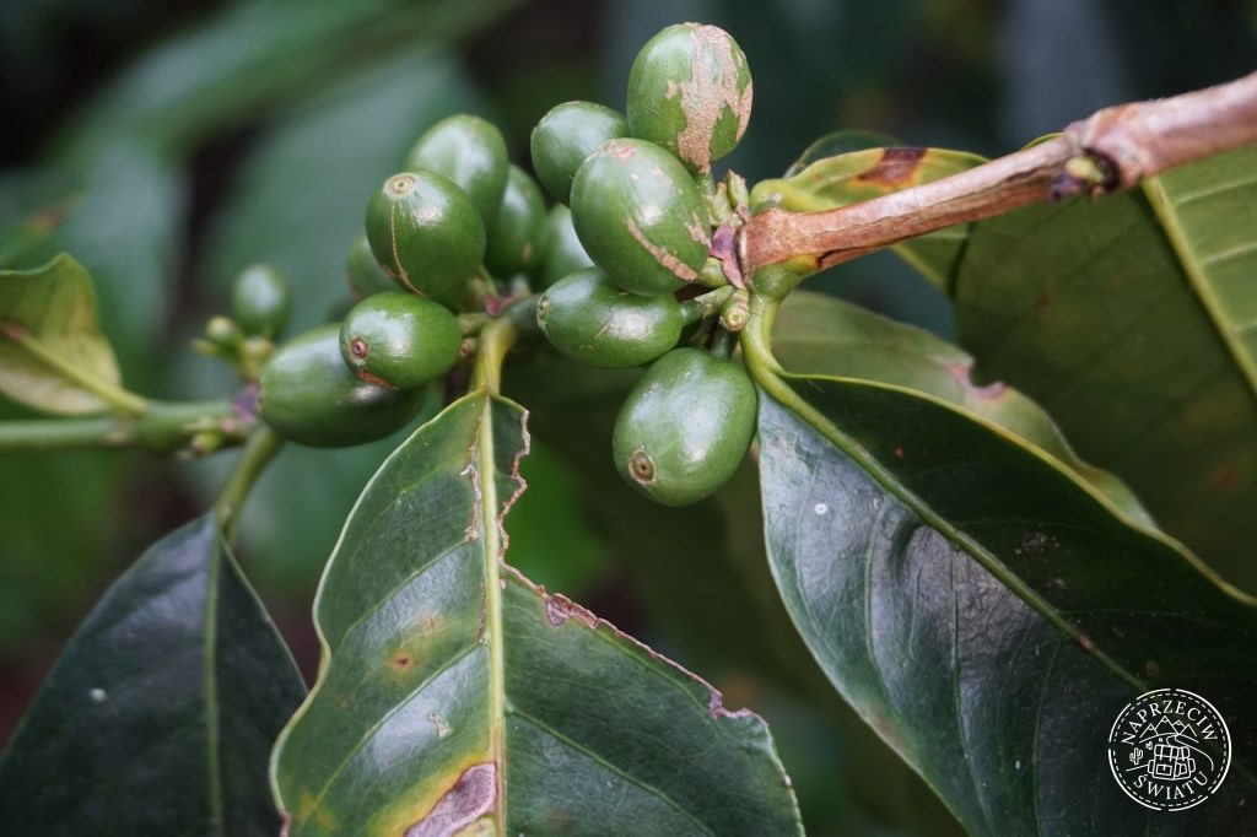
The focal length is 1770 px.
distance camera the leaf with brown edge near [498, 679]
Measure in centimeters.
16.2 cm.

Depth reading at the leaf with yellow spot near [869, 185]? Measure in centimeters.
18.2 cm.

Please estimate how far the glossy leaf near [924, 373] lies from the leaf with brown edge near [498, 679]. Measure in centimeters.
6.0 cm.

